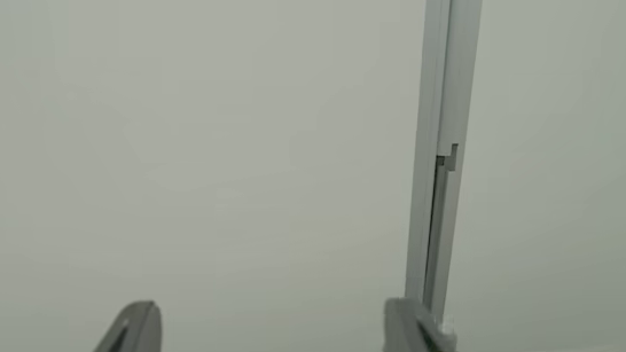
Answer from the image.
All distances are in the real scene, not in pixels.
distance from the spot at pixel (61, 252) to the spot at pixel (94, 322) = 96mm.
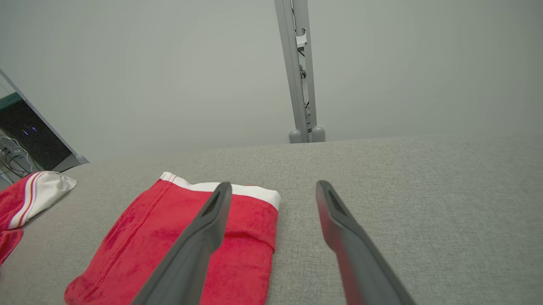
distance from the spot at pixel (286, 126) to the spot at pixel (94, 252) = 521mm.
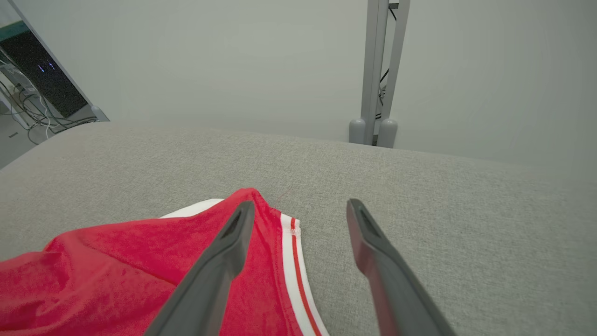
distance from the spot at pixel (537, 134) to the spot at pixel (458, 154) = 143mm.
